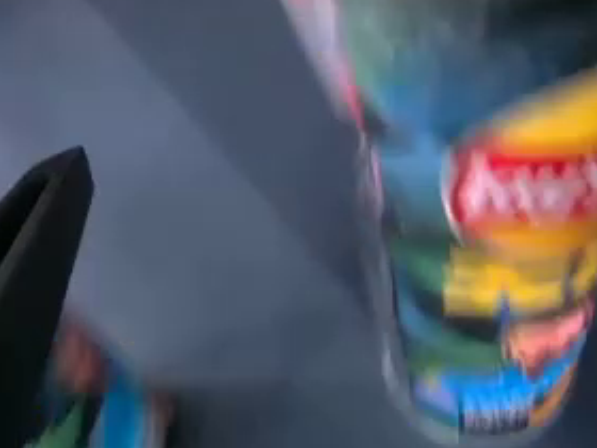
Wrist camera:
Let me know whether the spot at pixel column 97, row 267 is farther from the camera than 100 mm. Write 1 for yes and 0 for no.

1

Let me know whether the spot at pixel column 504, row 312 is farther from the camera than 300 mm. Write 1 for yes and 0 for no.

0

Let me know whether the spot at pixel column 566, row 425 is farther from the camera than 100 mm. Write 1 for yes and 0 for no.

1

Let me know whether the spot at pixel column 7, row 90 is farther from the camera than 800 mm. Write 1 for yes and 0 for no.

0

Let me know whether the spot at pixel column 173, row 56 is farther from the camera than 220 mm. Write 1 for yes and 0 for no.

1

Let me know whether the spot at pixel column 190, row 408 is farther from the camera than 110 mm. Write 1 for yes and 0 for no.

1

